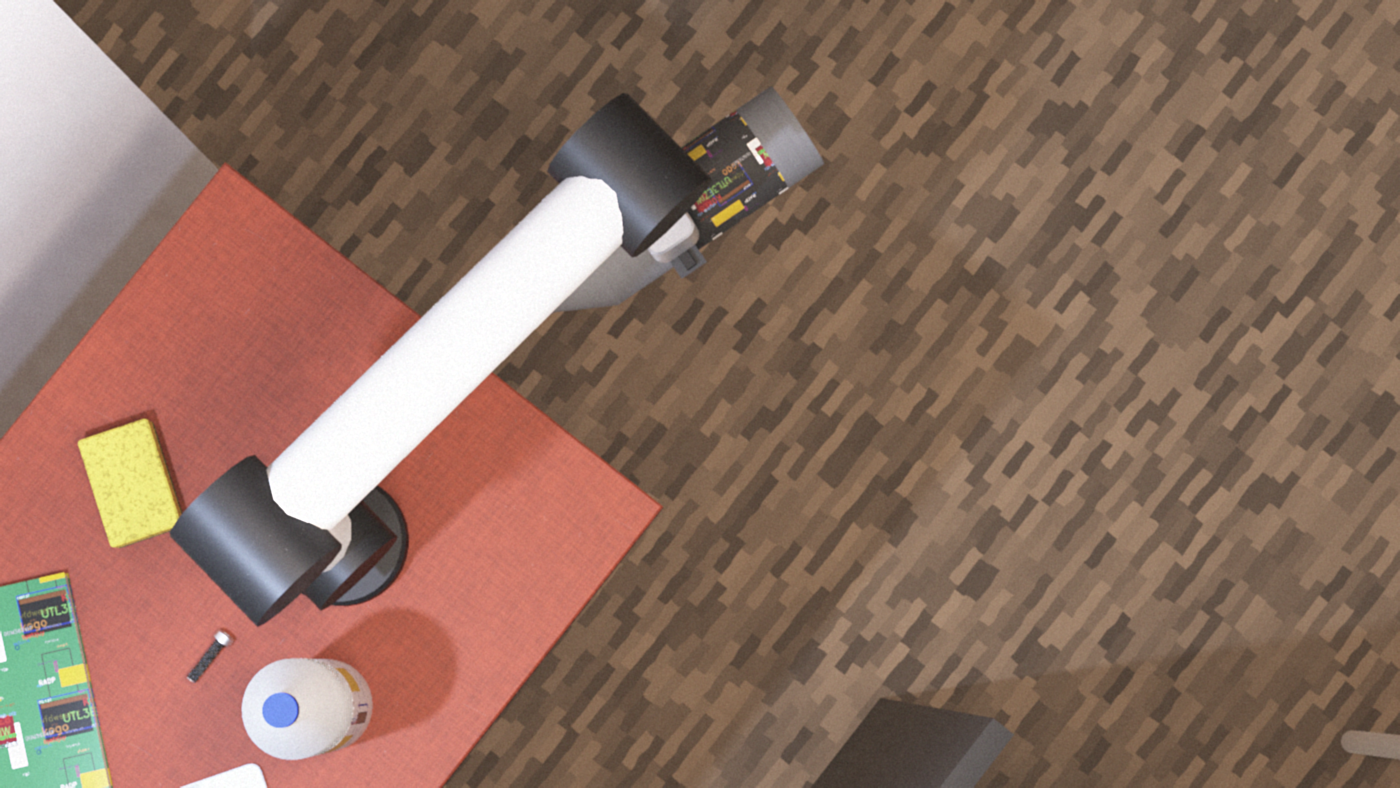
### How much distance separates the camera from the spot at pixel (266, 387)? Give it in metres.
2.85 metres

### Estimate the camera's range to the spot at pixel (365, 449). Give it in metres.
2.40 metres

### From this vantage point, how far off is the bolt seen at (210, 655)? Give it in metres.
2.82 metres

